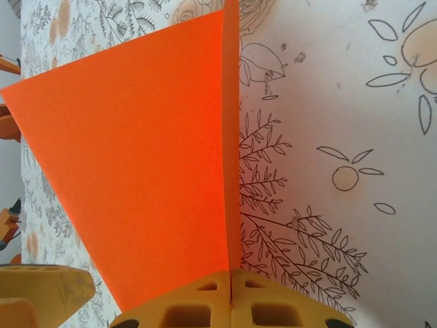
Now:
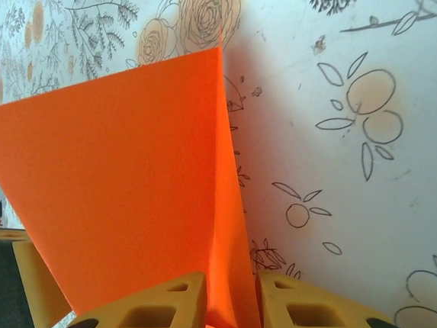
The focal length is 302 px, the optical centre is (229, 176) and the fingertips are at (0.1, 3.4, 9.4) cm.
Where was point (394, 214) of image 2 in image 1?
out of view
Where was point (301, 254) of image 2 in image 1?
[349, 218]
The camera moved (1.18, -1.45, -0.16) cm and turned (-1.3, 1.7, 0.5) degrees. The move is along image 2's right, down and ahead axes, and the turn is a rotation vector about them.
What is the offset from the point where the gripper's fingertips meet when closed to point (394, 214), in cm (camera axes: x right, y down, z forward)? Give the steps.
In image 1: out of view, so can't triangulate
Depth ≈ 7.7 cm
Right of the camera = (x − centre x) × depth ÷ focal length = (394 − 229) × 7.7 ÷ 302 = 4.2 cm
Down from the camera = (y − centre y) × depth ÷ focal length = (214 − 176) × 7.7 ÷ 302 = 1.0 cm
Offset = (right, down, depth) − fingertips = (4.2, 1.0, 7.7) − (0.1, 3.4, 9.4) = (4.1, -2.4, -1.7) cm
Would the fingertips close on that exact spot? no
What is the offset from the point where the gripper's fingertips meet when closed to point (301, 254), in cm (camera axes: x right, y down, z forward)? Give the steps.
In image 1: (349, 218)
Lens distortion: small
Without the rotation = (349, 218) rotated by (1.3, -1.7, -0.5) degrees = (339, 210)
Parallax in y = 210 − 254 = -44 px
Pixels from centre = 210 − 176 = 34 px
Depth = (focal length × move down − pixels from centre × move ahead) ÷ parallax = (302 × (-1.45) − 34 × (-0.16)) ÷ (-44) = (-437.9 − (-5.44)) ÷ (-44) = -432.46 ÷ (-44) = 9.8 cm
Right of the camera = (x − centre x) × depth ÷ focal length = (301 − 229) × 9.8 ÷ 302 = 2.3 cm
Down from the camera = (y − centre y) × depth ÷ focal length = (254 − 176) × 9.8 ÷ 302 = 2.5 cm
Offset = (right, down, depth) − fingertips = (2.3, 2.5, 9.8) − (0.1, 3.4, 9.4) = (2.2, -0.9, 0.4) cm
Would the fingertips close on that exact spot? maybe
